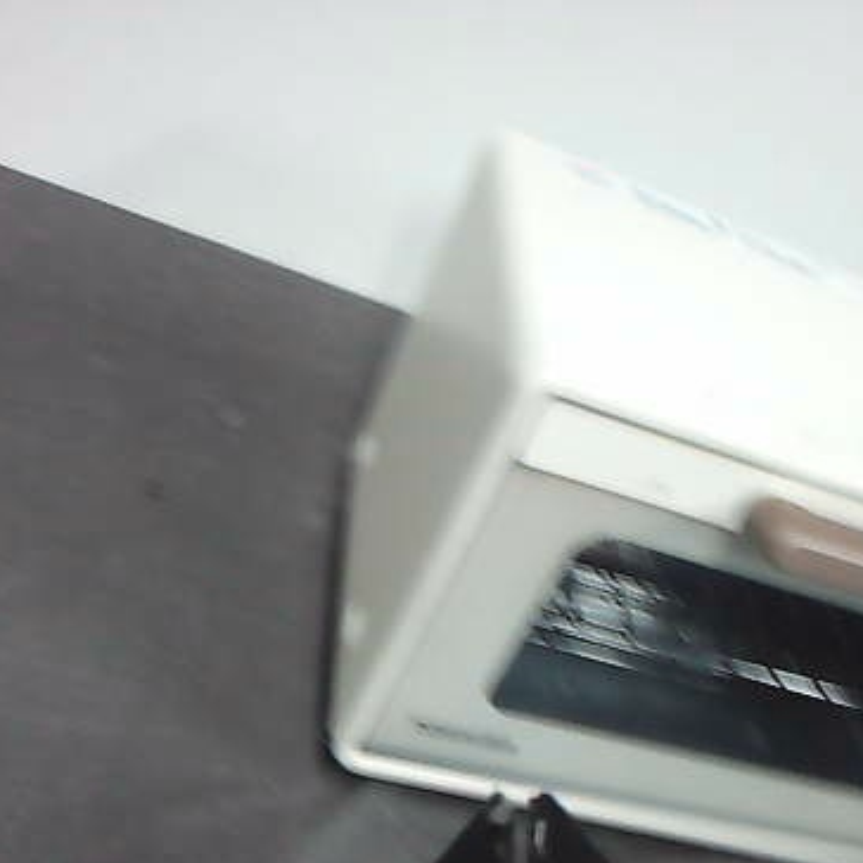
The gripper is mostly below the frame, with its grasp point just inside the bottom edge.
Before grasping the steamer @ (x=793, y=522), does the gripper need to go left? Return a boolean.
False

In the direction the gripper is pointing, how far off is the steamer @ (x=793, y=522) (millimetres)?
Approx. 196 millimetres

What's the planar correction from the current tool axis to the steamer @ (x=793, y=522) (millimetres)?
Right by 78 millimetres, down by 27 millimetres

